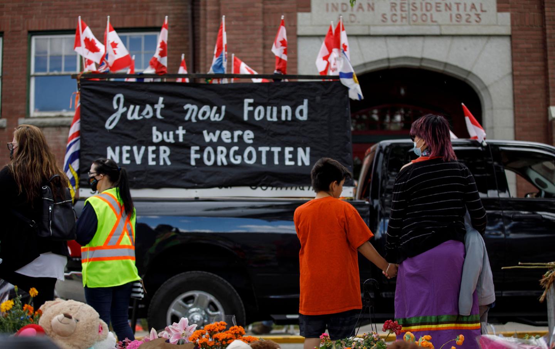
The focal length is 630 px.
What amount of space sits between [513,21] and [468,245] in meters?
8.42

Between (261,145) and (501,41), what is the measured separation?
643 centimetres

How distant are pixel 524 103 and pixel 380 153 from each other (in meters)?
5.82

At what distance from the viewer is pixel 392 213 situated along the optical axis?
4.11 m

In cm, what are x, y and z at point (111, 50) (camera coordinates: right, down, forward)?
(-196, -147, 752)

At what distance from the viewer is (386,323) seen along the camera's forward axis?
123 inches

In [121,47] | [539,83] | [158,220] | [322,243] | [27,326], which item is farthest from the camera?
[539,83]

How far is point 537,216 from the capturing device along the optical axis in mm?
6086

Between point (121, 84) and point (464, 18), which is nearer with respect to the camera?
point (121, 84)

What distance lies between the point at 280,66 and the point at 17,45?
6.69m

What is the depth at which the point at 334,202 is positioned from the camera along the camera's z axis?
4.25 m

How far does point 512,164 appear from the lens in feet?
21.1

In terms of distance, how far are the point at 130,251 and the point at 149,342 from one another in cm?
236

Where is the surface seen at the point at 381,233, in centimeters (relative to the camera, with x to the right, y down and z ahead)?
(99, 56, 602)

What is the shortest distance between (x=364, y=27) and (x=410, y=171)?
7.49 m

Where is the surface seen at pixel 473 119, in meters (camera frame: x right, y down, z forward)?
(2.21, -0.62, 7.14)

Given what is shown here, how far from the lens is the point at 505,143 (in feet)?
20.7

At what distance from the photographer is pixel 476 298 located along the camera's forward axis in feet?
12.8

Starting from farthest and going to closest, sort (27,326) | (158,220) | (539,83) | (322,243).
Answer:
(539,83)
(158,220)
(322,243)
(27,326)

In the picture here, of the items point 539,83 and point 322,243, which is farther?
point 539,83

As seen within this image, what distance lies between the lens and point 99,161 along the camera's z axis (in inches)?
201

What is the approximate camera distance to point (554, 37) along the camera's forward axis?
11070 mm

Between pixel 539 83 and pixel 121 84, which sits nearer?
pixel 121 84
